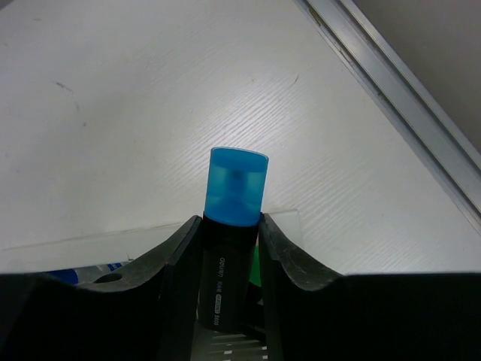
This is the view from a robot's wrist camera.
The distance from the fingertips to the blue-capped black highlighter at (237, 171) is 3 centimeters.
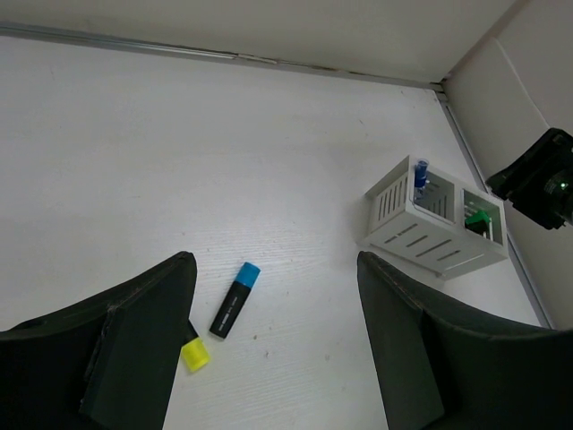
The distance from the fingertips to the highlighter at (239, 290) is 33 centimeters.
